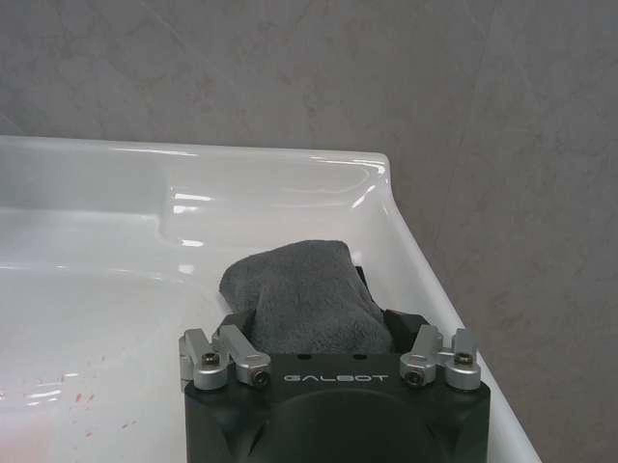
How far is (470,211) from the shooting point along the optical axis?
416 mm

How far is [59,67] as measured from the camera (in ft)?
1.097

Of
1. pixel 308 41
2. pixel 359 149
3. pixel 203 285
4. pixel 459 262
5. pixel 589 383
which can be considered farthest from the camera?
pixel 589 383

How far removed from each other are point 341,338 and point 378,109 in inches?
9.96

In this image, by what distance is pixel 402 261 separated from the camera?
26.7cm

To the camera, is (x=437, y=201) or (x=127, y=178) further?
(x=437, y=201)

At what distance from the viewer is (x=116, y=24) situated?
1.048ft

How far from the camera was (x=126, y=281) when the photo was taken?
0.299 metres

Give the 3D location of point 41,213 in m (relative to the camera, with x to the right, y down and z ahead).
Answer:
(-0.254, -0.020, 0.363)

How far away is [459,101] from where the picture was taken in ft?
1.179

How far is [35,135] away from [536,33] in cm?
47.7

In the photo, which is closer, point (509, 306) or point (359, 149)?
point (359, 149)

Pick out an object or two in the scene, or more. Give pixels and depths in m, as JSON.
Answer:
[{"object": "washbasin", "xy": [117, 174], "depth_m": 0.358}, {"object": "towel", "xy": [304, 294], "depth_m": 0.206}]

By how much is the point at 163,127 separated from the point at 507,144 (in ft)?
1.127

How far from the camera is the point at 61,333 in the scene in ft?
1.001

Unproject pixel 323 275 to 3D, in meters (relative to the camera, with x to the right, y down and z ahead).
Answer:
(0.012, 0.024, 0.218)

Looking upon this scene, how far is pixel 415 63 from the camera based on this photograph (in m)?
0.342

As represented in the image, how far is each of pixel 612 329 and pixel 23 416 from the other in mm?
676
